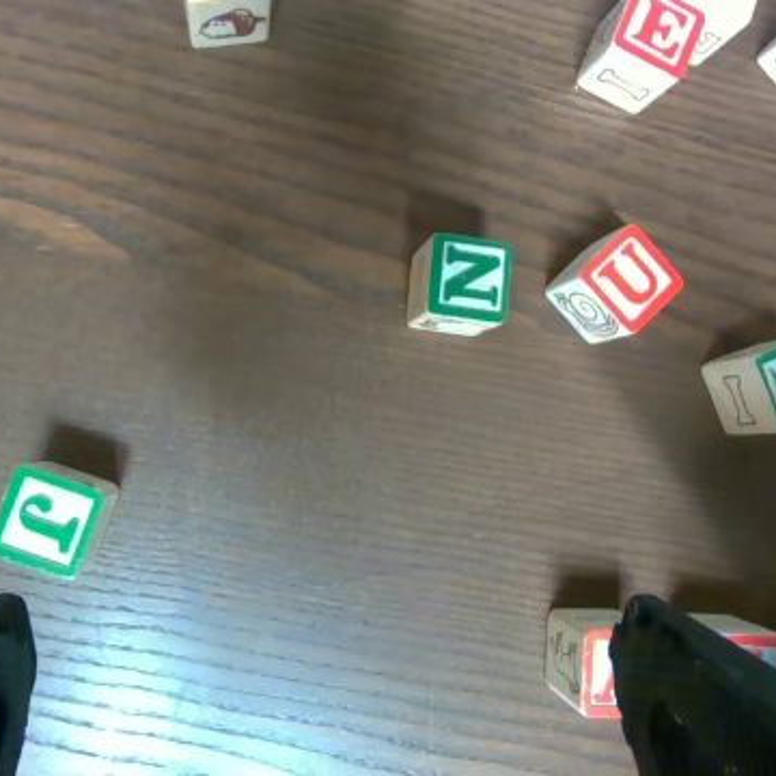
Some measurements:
Shift needed to aim at the cube at <464, 266>, excluding any forward motion? I need it in inches. Answer in a sentence. The sideways and vertical offset from the gripper's axis to the cube at <464, 266> is 2.0 inches to the right and 0.1 inches up.
find the forward offset of the block at <617, 287> from the fingertips along the tool axis
I need it in inches. Answer in a sentence. Counting only the direction the gripper points, the block at <617, 287> is ahead of the jaw tips by 6.7 inches.
how far ahead along the gripper direction is the cube at <464, 266>
I need it in inches. Answer in a sentence. The axial distance from the jaws to the cube at <464, 266> is 6.6 inches.
How far do the fingertips need to slide left or right to match up with the block at <617, 287>? I need it in inches. Answer in a sentence. The left-right offset of the block at <617, 287> with respect to the end effector is 4.2 inches to the right.
